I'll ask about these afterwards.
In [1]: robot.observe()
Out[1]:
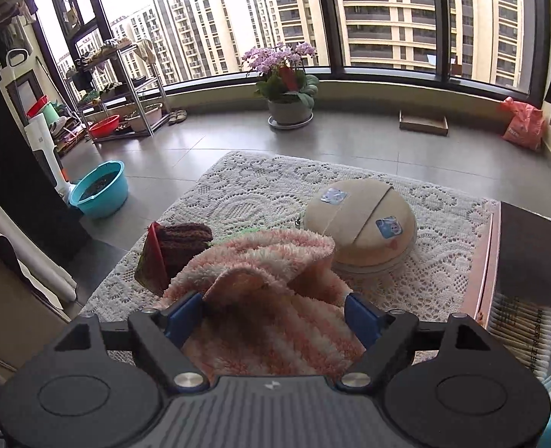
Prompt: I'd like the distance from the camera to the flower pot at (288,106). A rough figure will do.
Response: 5 ft

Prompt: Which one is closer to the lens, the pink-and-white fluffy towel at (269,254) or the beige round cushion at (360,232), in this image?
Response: The pink-and-white fluffy towel

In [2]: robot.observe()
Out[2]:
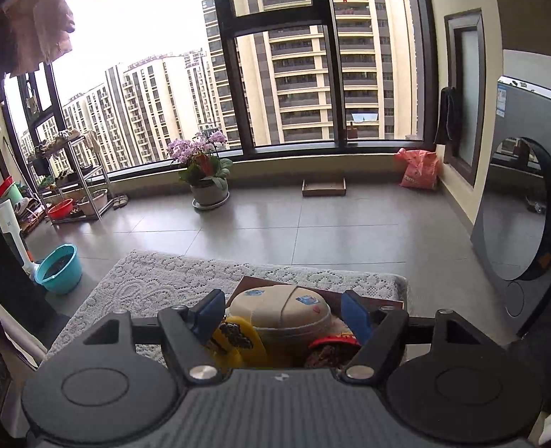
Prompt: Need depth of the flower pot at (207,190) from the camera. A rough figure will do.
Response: 6 ft

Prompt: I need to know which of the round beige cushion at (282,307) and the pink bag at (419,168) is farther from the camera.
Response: The pink bag

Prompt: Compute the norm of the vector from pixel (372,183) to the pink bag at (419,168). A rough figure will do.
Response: 1 ft

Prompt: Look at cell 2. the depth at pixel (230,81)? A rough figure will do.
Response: 5 ft

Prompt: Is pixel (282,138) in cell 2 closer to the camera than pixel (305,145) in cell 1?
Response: No

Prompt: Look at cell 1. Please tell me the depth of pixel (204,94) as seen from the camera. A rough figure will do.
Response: 7 ft

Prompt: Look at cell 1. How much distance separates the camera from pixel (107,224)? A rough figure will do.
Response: 4 ft

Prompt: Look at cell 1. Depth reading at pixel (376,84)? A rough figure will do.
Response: 5 ft

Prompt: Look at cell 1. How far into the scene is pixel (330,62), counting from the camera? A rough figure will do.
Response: 5 ft

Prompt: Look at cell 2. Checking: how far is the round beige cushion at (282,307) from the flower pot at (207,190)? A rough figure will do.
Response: 5 ft

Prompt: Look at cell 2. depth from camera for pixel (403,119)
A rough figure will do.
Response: 5 ft

